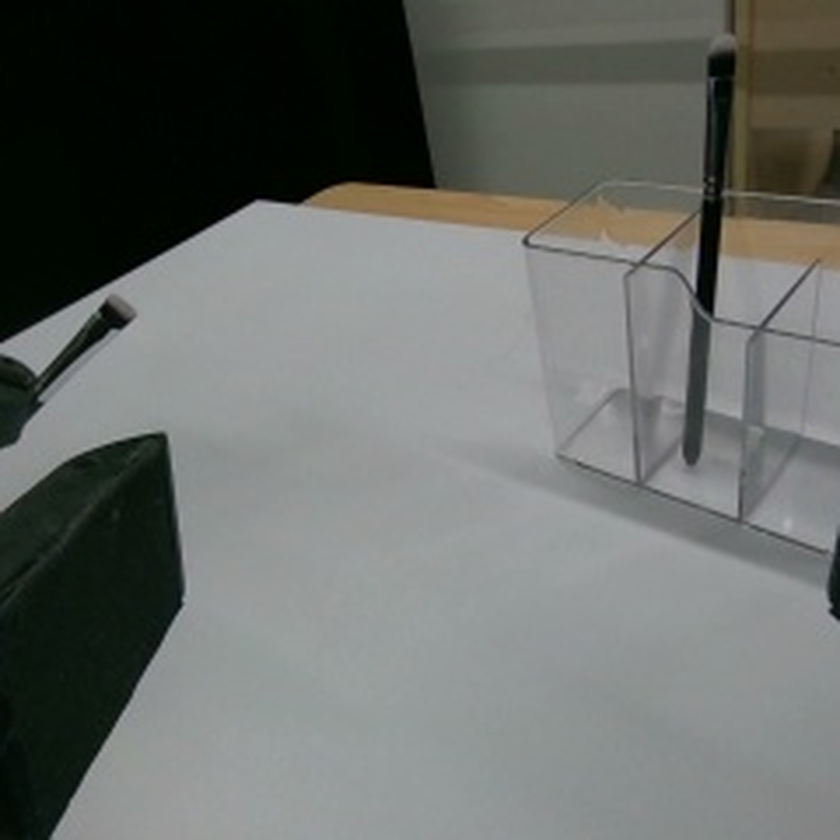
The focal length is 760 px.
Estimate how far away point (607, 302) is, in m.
0.258
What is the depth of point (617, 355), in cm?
26.9
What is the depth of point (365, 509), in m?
0.326
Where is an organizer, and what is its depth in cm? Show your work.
Position in the image: (827, 320)
Opposite edges: (723, 514), (752, 193)
Apparent size = √((752 − 723)² + (514 − 193)²) = 322 px
Real size ≈ 11.5 cm
Distance = focal length × real size / apparent size = 760 × 11.5 / 322 = 27.1 cm
